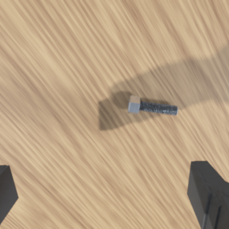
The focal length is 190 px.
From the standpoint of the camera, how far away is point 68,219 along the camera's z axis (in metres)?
0.19

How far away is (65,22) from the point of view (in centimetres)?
12.9

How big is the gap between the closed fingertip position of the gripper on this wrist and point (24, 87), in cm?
9.1

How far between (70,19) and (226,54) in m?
0.11

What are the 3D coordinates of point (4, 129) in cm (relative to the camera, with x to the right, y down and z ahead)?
(-8.8, 1.2, 15.8)

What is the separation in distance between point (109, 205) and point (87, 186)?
0.097ft

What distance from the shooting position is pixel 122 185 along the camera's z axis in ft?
0.56

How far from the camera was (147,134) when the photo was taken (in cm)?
15.4

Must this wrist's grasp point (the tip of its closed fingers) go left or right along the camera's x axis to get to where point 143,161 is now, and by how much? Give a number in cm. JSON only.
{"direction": "right", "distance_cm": 3.2}

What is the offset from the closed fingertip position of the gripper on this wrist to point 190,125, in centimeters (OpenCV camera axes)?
(6.9, -2.8, 4.0)

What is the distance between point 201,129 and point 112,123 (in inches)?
2.88

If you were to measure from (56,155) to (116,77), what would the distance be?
0.08 metres

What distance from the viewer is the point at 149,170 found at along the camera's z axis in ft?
0.54

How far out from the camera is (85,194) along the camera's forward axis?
17.7cm

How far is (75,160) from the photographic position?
16.5 cm

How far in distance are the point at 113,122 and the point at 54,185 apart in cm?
8.3

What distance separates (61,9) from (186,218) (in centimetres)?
21.0

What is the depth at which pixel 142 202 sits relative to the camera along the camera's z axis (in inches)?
6.99

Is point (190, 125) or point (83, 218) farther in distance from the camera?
point (83, 218)

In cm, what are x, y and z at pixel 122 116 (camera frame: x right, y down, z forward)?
(0.6, 0.2, 15.0)

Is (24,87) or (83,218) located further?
(83,218)

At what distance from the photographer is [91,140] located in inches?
6.22

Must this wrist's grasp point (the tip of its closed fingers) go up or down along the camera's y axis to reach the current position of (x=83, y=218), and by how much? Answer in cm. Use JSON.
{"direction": "down", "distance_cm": 6.4}

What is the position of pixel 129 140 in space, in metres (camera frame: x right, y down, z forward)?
(0.013, 0.022, 0.156)
